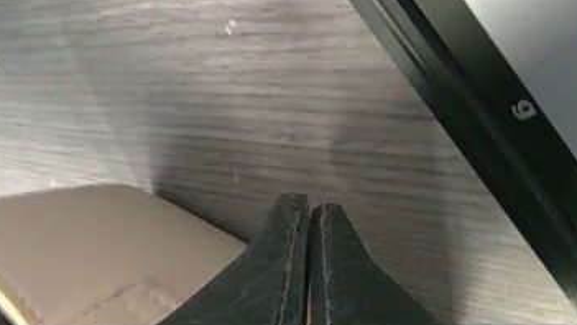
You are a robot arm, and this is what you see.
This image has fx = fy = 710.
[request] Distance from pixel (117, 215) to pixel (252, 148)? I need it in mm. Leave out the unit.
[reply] 49
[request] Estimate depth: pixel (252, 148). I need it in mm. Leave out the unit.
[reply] 178
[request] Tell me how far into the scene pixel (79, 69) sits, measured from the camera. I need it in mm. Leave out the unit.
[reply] 208
